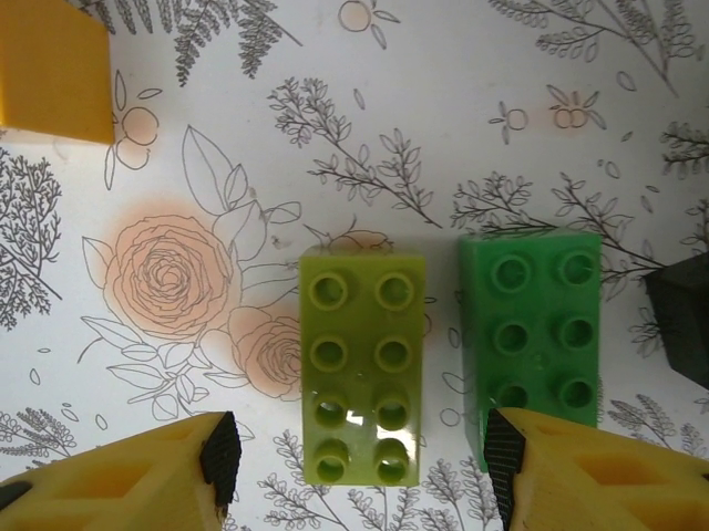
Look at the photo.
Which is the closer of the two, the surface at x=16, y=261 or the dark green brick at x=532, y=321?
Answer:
The dark green brick at x=532, y=321.
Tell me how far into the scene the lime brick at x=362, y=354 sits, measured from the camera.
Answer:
Approximately 0.11 m.
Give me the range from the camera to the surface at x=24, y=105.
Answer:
Approximately 0.09 m.
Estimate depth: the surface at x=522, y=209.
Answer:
Approximately 0.12 m.
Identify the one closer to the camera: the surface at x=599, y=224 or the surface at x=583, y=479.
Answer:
The surface at x=583, y=479.
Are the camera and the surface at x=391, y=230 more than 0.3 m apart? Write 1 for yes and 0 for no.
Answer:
0
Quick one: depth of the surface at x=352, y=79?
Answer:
Approximately 0.12 m.
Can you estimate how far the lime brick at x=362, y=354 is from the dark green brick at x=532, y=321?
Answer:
Approximately 0.04 m.
